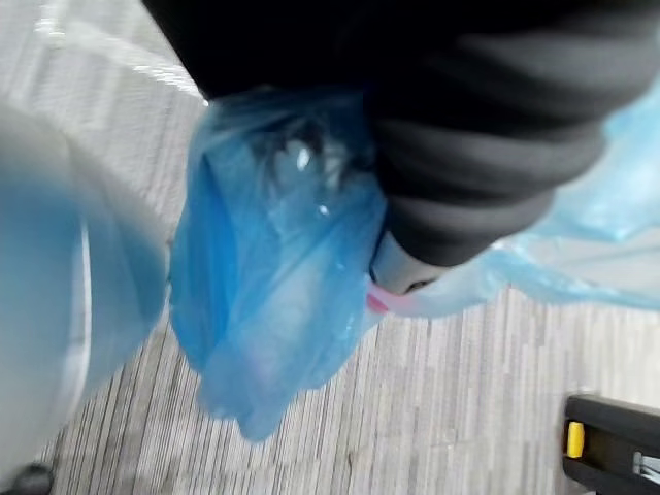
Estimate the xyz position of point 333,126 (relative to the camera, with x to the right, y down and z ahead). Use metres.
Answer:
(-0.002, -0.031, 0.075)

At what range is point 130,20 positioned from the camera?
0.51 m

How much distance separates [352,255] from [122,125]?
570 millimetres

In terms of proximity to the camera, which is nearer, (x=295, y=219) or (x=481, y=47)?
(x=481, y=47)

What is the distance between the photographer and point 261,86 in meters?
0.08

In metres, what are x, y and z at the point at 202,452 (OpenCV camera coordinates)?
(-0.238, 0.339, 0.533)

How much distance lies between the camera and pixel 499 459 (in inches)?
39.90

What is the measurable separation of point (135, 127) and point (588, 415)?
1.53 m

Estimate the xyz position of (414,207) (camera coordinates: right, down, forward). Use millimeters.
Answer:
(14, -9, 58)

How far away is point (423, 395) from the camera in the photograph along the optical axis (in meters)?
0.83

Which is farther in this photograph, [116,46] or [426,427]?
[426,427]

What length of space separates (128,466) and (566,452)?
141.4 cm

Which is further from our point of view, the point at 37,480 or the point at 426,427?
the point at 426,427

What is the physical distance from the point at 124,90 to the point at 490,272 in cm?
62.0

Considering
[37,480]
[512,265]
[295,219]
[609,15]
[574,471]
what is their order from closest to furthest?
[609,15] < [295,219] < [512,265] < [37,480] < [574,471]

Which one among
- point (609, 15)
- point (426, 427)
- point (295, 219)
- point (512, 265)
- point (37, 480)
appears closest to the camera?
point (609, 15)

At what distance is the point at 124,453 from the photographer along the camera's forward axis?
1.551 ft

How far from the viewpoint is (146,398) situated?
49.3 cm

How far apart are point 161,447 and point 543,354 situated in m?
1.31

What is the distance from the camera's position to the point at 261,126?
7.8cm

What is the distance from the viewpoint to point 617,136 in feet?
0.36

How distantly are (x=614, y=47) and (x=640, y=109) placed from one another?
93 mm

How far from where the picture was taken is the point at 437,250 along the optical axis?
6.4 centimetres
